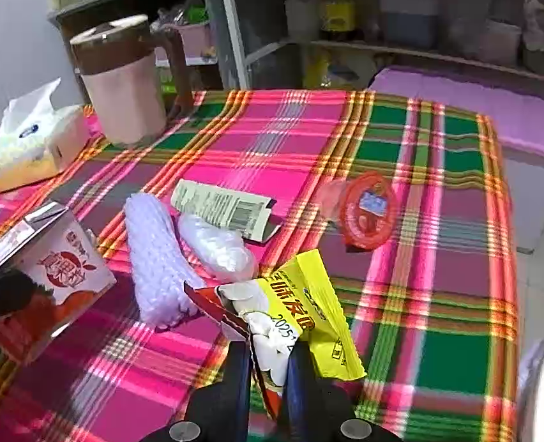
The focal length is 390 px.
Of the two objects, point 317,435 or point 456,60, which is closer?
point 317,435

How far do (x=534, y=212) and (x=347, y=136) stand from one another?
27.09 inches

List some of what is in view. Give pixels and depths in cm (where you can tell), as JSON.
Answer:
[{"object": "red-lidded jelly cup", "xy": [366, 211], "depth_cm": 23.6}, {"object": "yellow snack wrapper", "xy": [306, 313], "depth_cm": 12.9}, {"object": "clear plastic bag", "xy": [216, 246]}, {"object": "green barcode wrapper", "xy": [226, 208], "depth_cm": 27.1}, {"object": "white foam net sleeve", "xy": [156, 262]}]

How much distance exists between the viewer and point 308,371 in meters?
0.098

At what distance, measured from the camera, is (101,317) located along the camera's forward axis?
228 millimetres

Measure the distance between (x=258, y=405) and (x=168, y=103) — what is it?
0.395m

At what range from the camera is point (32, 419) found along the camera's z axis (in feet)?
0.563

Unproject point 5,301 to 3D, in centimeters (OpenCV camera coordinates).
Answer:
(-12.1, 3.4, 14.6)

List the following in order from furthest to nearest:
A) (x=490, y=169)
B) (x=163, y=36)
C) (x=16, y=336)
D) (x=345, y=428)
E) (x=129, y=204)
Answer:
(x=163, y=36) > (x=490, y=169) > (x=129, y=204) > (x=16, y=336) > (x=345, y=428)

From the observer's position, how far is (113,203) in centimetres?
33.1

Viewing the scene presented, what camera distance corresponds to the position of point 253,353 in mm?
116

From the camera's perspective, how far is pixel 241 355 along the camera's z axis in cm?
10.7

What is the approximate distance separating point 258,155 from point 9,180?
294mm

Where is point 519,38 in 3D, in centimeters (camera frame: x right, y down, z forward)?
(67.4, -51.8, 83.7)

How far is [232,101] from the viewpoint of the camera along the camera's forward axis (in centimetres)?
46.0

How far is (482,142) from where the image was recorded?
1.082 feet

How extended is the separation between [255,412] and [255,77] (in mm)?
1066

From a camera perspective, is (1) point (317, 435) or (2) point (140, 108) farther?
(2) point (140, 108)
